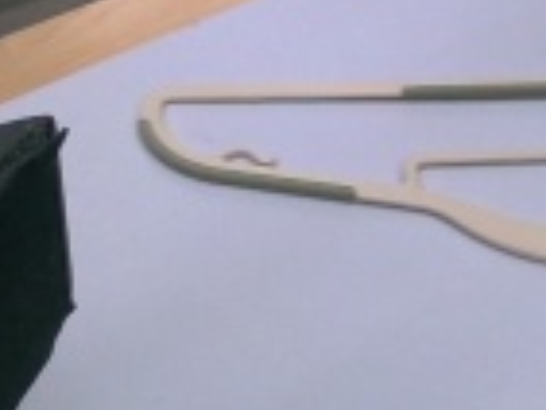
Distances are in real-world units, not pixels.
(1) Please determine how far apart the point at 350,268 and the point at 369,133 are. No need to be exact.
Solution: 9 cm
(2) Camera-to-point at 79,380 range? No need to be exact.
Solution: 32 cm
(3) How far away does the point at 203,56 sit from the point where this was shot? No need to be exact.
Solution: 47 cm
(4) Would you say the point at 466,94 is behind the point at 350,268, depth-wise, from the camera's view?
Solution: yes
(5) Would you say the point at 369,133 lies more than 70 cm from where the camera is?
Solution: no
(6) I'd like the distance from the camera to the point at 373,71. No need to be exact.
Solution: 44 cm
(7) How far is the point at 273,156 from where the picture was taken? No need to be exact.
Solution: 40 cm
